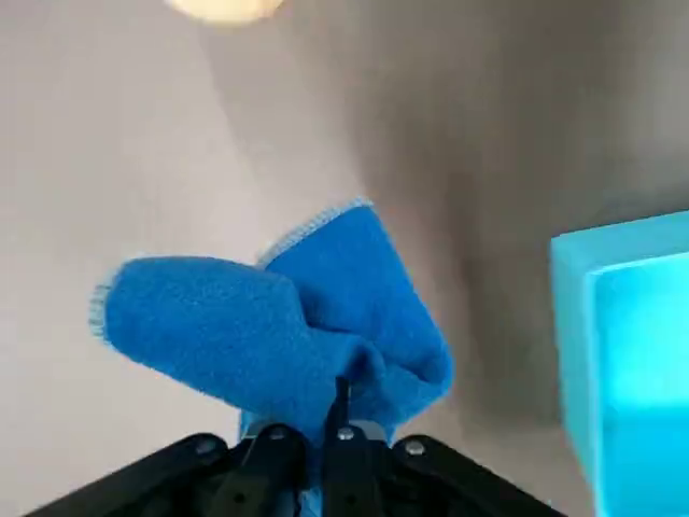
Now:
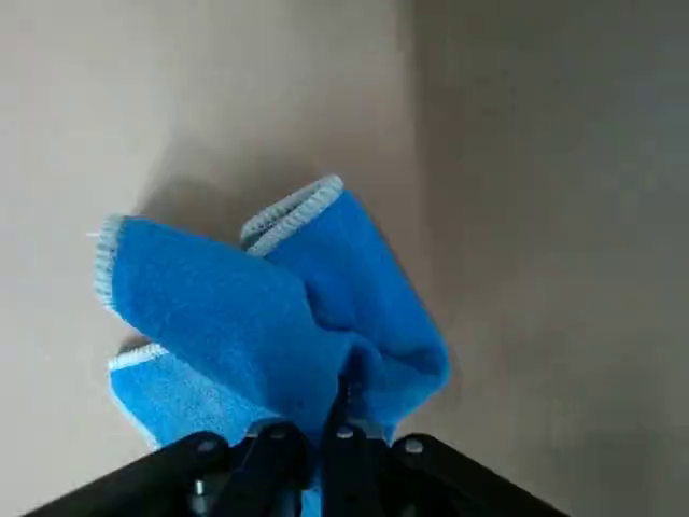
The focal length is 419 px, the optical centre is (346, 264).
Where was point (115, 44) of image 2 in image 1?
[136, 146]
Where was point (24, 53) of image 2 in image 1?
[107, 153]
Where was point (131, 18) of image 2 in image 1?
[141, 136]
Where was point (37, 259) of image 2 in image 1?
[115, 231]
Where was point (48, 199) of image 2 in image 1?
[118, 206]
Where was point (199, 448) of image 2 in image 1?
on the gripper
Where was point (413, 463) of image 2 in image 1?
on the gripper
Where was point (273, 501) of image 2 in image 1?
on the gripper
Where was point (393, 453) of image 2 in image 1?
on the gripper
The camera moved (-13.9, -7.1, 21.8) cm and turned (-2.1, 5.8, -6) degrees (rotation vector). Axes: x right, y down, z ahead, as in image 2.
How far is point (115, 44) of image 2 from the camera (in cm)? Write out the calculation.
In image 1: (136, 146)
Lens distortion: small
Without the rotation = (136, 146) rotated by (2.1, -5.8, 6) degrees = (93, 97)
Disparity in y = 97 - 44 = 53 px
Pixels from centre = 97 - 264 = -167 px
Depth = (focal length × move down - pixels from centre × move ahead) / disparity = (419 × (-7.1) - (-167) × 21.8) / 53 = (-2974.9 - (-3640.6)) / 53 = 665.7 / 53 = 12.6 cm
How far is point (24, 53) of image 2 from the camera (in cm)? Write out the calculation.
In image 1: (107, 153)
Lens distortion: small
Without the rotation = (107, 153) rotated by (2.1, -5.8, 6) degrees = (59, 100)
Disparity in y = 100 - 53 = 47 px
Pixels from centre = 100 - 264 = -164 px
Depth = (focal length × move down - pixels from centre × move ahead) / disparity = (419 × (-7.1) - (-164) × 21.8) / 47 = (-2974.9 - (-3575.2)) / 47 = 600.3 / 47 = 12.8 cm
